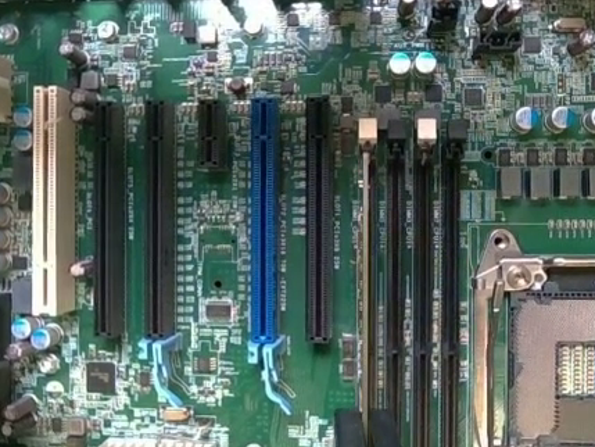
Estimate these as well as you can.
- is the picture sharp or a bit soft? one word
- soft
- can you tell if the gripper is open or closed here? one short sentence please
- not clearly, only a bit of something dark shows at the bottom edge.
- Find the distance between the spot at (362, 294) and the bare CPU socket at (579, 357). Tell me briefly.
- About 3 inches apart.
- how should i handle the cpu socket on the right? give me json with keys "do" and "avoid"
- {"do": "work around it gently and hold the board by its edges", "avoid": "touching or pressing on the contacts inside the socket"}
